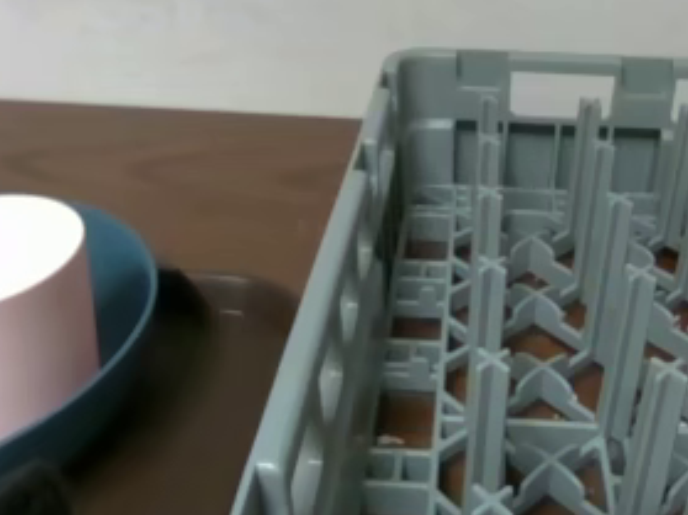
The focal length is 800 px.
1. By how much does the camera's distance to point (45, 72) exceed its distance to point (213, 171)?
around 3.8 inches
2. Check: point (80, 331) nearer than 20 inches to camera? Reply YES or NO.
YES
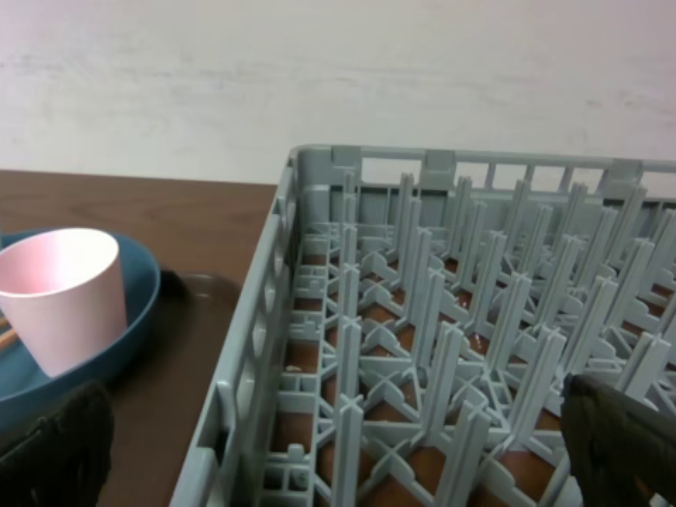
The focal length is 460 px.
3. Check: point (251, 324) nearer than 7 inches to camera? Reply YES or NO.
NO
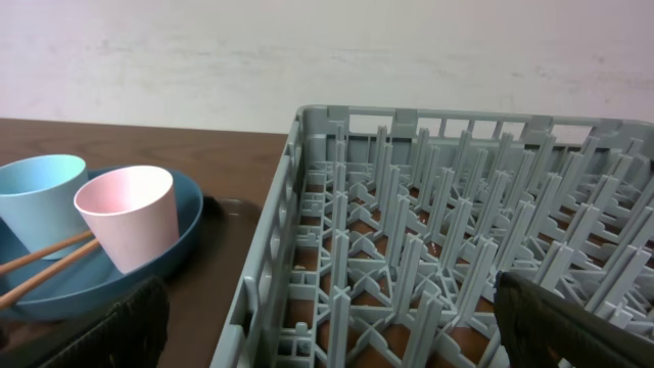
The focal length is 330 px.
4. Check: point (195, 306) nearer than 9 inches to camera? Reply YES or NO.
NO
